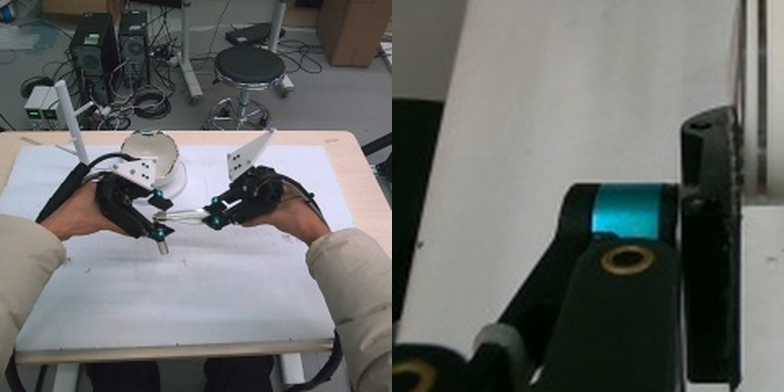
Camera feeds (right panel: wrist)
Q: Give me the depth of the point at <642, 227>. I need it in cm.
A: 7.9 centimetres
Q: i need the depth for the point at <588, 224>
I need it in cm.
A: 8.1 centimetres
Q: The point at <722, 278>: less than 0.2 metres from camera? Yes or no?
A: Yes
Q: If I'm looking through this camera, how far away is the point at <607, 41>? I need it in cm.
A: 31.5 centimetres
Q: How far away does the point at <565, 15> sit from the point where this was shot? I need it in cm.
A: 33.0 centimetres
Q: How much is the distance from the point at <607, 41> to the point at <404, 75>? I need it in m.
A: 0.746 metres
